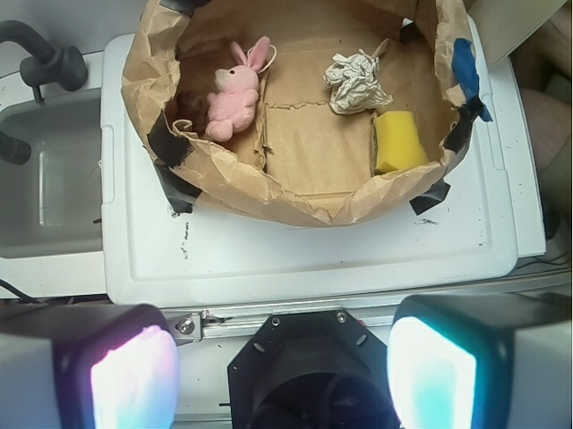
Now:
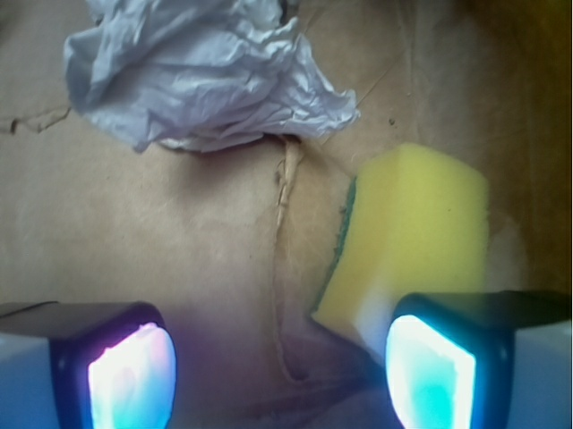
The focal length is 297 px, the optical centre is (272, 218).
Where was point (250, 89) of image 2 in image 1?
[366, 96]
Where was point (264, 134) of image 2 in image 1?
[365, 108]
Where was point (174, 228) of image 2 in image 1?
[338, 136]
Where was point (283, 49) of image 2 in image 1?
[374, 86]
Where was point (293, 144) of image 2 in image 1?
[374, 111]
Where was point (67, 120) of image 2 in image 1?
[306, 106]
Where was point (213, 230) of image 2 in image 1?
[350, 137]
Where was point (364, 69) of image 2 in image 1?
[397, 88]
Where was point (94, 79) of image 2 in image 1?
[342, 94]
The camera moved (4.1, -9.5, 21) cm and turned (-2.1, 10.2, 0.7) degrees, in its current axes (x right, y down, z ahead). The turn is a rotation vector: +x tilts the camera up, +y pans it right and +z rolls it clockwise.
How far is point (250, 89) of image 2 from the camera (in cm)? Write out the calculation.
Same point in image 1: (366, 96)
Lens distortion: small
Without the rotation = (366, 96) rotated by (2.1, -10.2, -0.7) degrees = (310, 87)
Disparity in x = 310 − 250 = 60 px
Pixels from centre = 310 − 272 = 38 px
Depth = (focal length × move right − pixels from centre × move ahead) / disparity = (297 × 4.1 − 38 × 21) / 60 = (1217.7 − 798) / 60 = 419.7 / 60 = 7.0 cm
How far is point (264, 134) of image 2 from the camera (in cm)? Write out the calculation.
Same point in image 1: (365, 108)
Lens distortion: small
Without the rotation = (365, 108) rotated by (2.1, -10.2, -0.7) degrees = (309, 99)
Disparity in x = 309 − 264 = 45 px
Pixels from centre = 309 − 272 = 37 px
Depth = (focal length × move right − pixels from centre × move ahead) / disparity = (297 × 4.1 − 37 × 21) / 45 = (1217.7 − 777) / 45 = 440.7 / 45 = 9.8 cm
